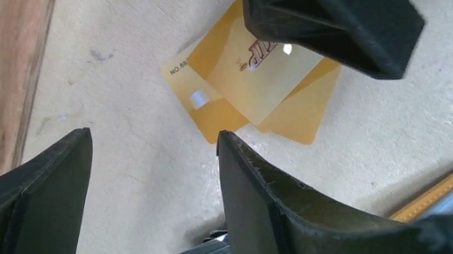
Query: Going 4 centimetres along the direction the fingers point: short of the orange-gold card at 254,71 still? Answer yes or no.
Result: Yes
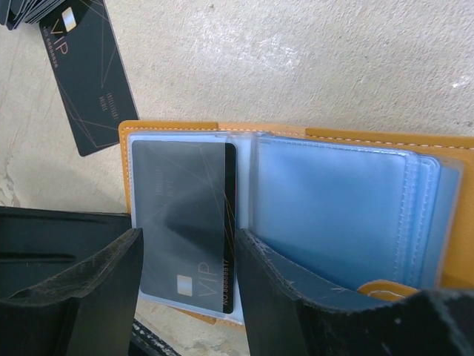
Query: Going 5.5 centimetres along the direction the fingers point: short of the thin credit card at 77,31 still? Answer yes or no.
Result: Yes
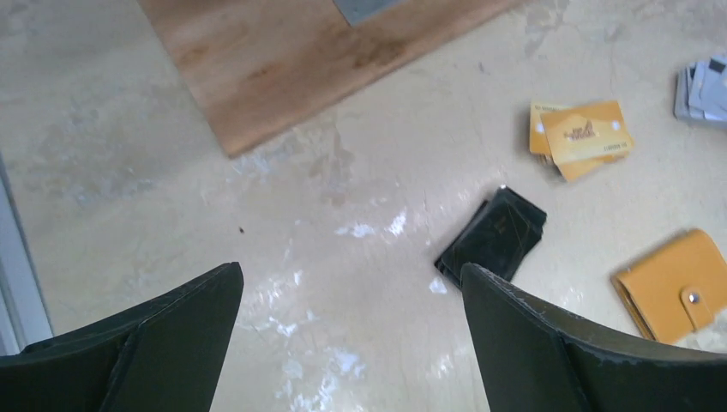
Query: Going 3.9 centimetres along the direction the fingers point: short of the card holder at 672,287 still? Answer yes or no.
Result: Yes
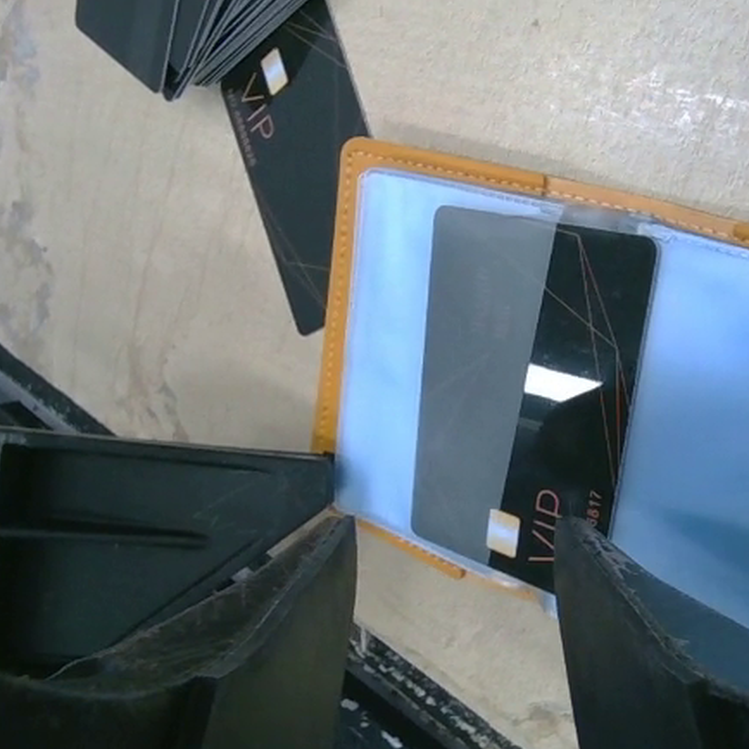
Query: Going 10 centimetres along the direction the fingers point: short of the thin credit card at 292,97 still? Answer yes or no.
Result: Yes
